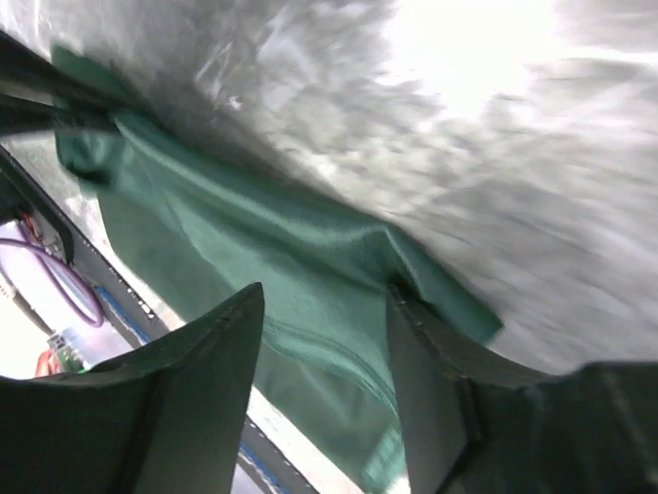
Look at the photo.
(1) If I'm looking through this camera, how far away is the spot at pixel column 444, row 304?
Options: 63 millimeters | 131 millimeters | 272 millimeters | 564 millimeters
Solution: 131 millimeters
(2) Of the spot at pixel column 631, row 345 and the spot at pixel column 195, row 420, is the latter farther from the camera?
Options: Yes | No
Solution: No
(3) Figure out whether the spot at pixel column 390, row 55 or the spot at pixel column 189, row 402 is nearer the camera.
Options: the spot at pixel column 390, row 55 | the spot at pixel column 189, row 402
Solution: the spot at pixel column 189, row 402
